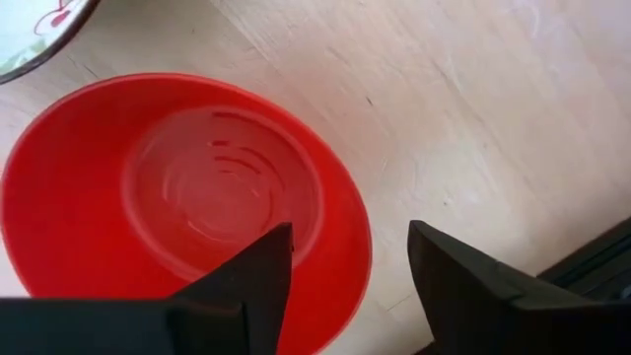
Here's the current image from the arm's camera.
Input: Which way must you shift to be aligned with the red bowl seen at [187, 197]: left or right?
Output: left
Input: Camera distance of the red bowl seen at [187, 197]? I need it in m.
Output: 0.146 m
